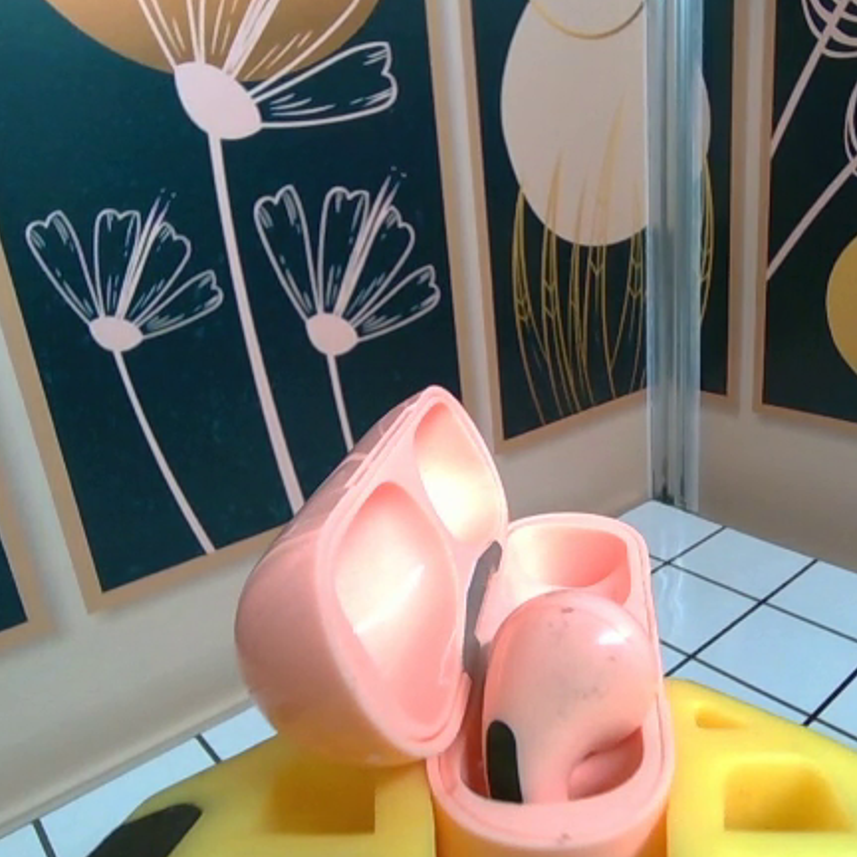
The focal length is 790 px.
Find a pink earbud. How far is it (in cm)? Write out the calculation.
Location: (572, 669)
Endpoints: (484, 690), (652, 706)
Size in the image = sqrt((652 - 484)**2 + (706 - 690)**2) = 169 px
Physical size ~ 1.5 cm
Distance = focal length * physical size / size in the image = 790 * 1.5 / 169 = 7.0 cm
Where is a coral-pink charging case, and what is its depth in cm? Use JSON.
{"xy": [399, 554], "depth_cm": 7.5}
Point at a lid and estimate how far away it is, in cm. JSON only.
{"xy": [352, 619], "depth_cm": 6.5}
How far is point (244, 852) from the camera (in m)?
0.058
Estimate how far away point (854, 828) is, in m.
0.060
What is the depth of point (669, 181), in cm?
78.7
